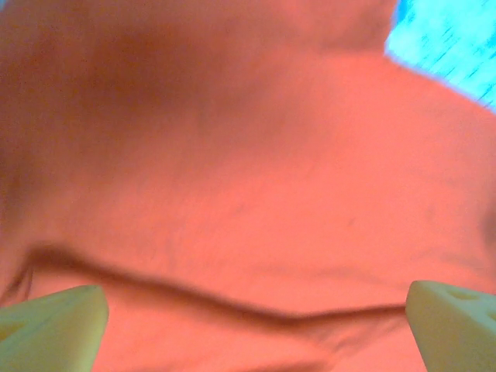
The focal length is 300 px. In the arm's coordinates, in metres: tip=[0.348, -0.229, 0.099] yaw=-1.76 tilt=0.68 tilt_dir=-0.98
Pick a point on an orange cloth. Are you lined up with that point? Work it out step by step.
Orange cloth: pixel (256, 181)
Where the gripper would land if lowered vertically: (179, 249)
Error right in the picture: about 0.051 m
Error up in the picture: about 0.038 m
Picture right, in the arm's axes = (cos(yaw), sin(yaw)) = (cos(-1.76), sin(-1.76)) = (-0.188, -0.982)
Picture up, in the arm's axes = (-sin(yaw), cos(yaw)) = (0.982, -0.188)
Move = error right * picture right + error up * picture up = 0.051 * (-0.188, -0.982) + 0.038 * (0.982, -0.188) = (0.028, -0.057) m
Target = tip + move = (0.348, -0.229) + (0.028, -0.057) = (0.376, -0.286) m
Length of the move = sqrt(0.028^2 + (-0.057)^2) = 0.064 m
Lined up (within 0.02 m)? 0.064 >= 0.02, so no
